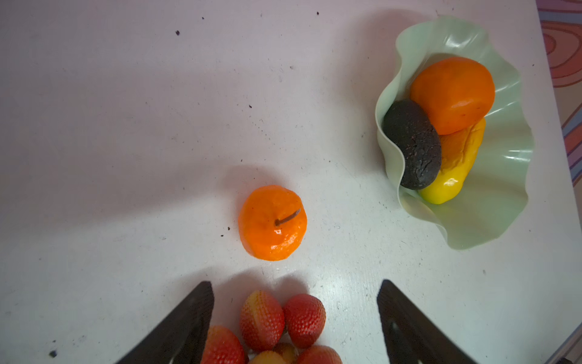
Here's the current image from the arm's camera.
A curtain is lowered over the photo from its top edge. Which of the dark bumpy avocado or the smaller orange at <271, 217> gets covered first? The dark bumpy avocado.
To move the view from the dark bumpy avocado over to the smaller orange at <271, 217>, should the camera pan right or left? Left.
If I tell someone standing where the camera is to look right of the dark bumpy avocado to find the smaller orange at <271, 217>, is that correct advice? No.
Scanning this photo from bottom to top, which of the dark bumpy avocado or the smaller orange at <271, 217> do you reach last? The dark bumpy avocado.
